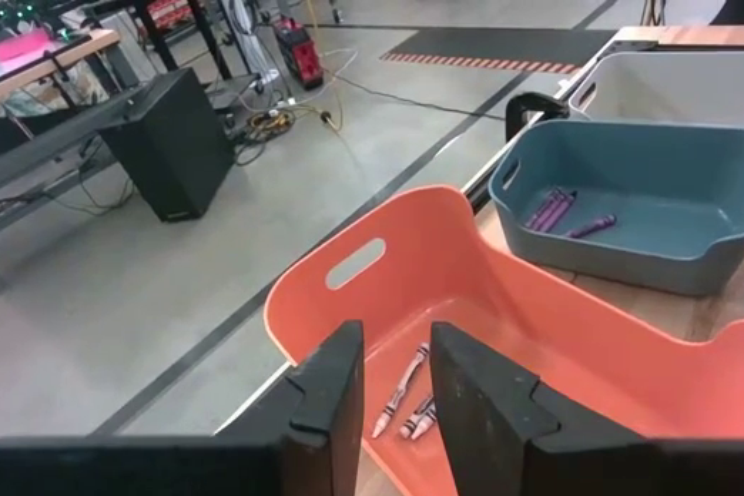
How much left-right adjustment before the fingers are lined up with the purple crayon at pixel (x=610, y=220)? (Unit: inches) Number only. Positive means left. Answer: -9.2
Must the jaws be moved left so they line up with the orange bin at pixel (x=720, y=389)? (yes/no) Answer: No.
How distant is the teal bin at pixel (x=686, y=178) from the gripper fingertips? (Unit: inches) Number only. Answer: 17.4
Tool tip moves 2 inches along its heading. Still short of the orange bin at pixel (x=720, y=389) afterwards? (yes/no) Answer: Yes.
In the camera's picture, would you move the gripper up or down to point at the orange bin at pixel (x=720, y=389)? Answer: down
